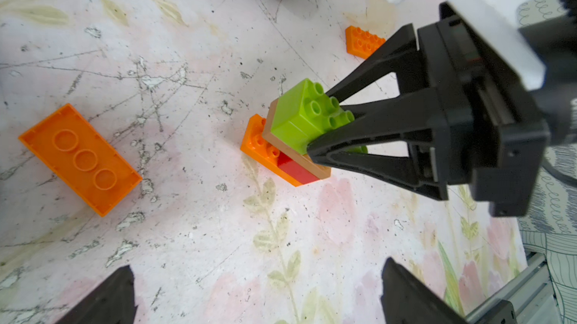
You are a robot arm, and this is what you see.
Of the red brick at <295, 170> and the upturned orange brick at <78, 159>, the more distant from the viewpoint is the red brick.
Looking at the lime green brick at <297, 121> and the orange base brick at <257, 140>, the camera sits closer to the lime green brick.
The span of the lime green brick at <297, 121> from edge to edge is 44 millimeters.
